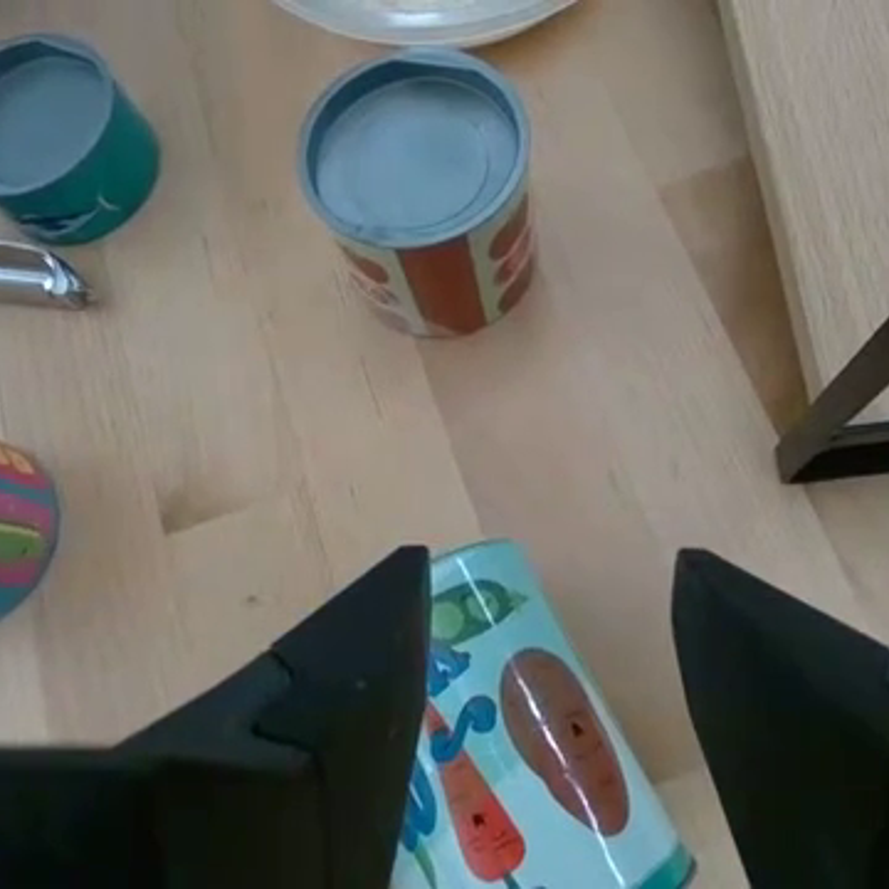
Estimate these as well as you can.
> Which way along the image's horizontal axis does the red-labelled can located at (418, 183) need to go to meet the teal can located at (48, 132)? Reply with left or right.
Left.
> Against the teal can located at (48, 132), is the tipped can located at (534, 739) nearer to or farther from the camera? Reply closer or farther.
Closer.
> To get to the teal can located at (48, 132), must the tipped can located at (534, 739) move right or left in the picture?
Left.
